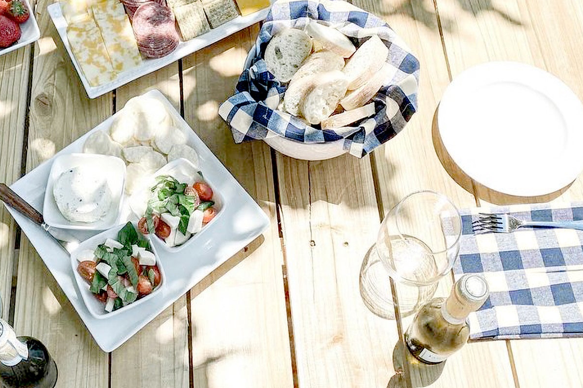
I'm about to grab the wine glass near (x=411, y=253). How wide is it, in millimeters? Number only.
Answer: 97
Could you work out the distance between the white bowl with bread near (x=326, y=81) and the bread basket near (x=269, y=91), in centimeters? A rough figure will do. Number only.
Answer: 8
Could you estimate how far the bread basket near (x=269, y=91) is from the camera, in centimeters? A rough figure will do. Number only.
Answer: 135
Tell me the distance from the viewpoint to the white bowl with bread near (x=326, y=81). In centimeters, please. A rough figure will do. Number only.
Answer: 131
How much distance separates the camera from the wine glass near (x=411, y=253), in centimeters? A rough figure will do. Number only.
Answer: 123
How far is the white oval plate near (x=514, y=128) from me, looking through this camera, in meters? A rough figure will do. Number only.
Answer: 1.41
